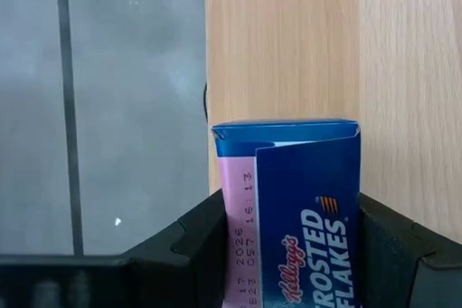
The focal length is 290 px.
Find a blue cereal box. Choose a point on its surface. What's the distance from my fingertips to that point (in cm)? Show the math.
Where the fingertips would meet: pixel (290, 198), depth ~ 11.0 cm
Blue cereal box: pixel (290, 159), depth ~ 7.2 cm
Forward = object depth - fingertip depth = 7.2 - 11.0 = -3.8 cm
Right of the fingertips ~ -0.3 cm
Down from the fingertips ~ -1.6 cm
Distance = sqrt(forward**2 + right**2 + down**2) = sqrt((-3.8)**2 + (-0.3)**2 + (-1.6)**2) = 4.1 cm
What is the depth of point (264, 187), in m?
0.073
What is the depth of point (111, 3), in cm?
142.4
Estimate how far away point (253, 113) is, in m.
0.203
